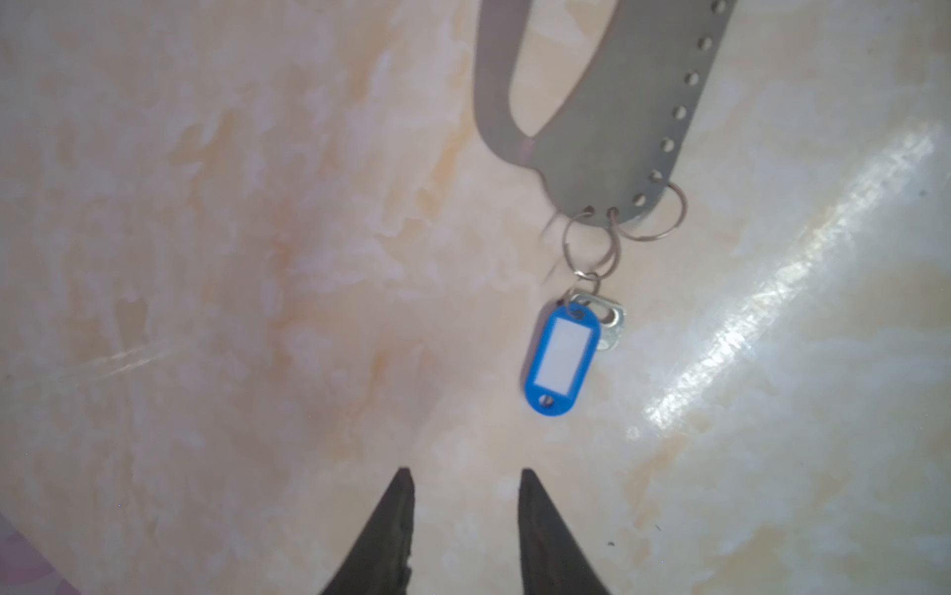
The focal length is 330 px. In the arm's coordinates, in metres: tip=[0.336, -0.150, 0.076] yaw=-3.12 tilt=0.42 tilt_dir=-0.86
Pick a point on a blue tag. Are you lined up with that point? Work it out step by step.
Blue tag: pixel (562, 361)
Where the gripper would land: (496, 394)
Gap right in the picture ≈ 0.029 m
Gap up in the picture ≈ 0.017 m
Picture right, in the arm's axes = (cos(yaw), sin(yaw)) = (cos(-3.12), sin(-3.12)) = (-1.000, -0.022)
Picture up, in the arm's axes = (-sin(yaw), cos(yaw)) = (0.022, -1.000)
Move = gap right × picture right + gap up × picture up = 0.029 × (-1.000, -0.022) + 0.017 × (0.022, -1.000) = (-0.029, -0.018) m
Goal = tip + move = (0.336, -0.150) + (-0.029, -0.018) = (0.307, -0.168) m
Length of the move = √((-0.029)² + (-0.018)²) = 0.034 m
Lined up (within 0.02 m)? 0.034 ≥ 0.02, so no
